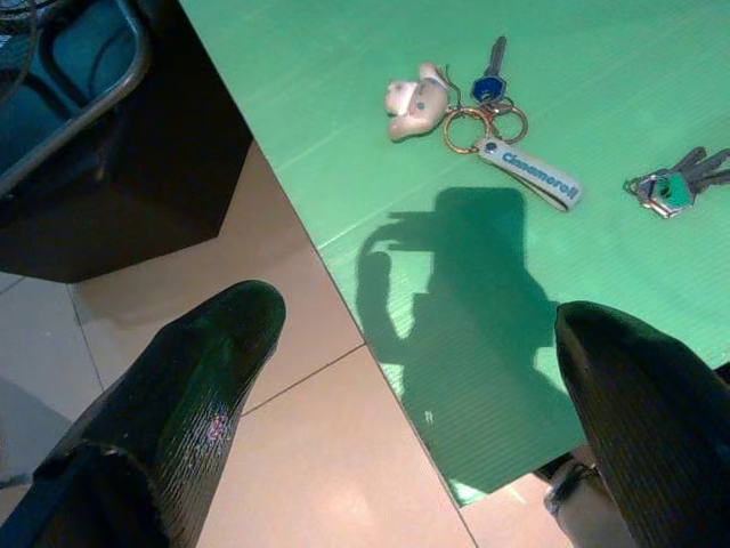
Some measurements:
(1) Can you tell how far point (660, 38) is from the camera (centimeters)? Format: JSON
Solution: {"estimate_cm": 25.7}
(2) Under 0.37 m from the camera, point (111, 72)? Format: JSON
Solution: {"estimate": false}
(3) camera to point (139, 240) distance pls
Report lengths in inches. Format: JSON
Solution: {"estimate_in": 31.6}
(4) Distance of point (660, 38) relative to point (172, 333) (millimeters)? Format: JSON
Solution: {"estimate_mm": 306}
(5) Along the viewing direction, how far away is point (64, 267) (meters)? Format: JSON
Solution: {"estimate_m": 0.819}
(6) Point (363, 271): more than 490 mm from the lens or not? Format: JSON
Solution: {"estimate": false}
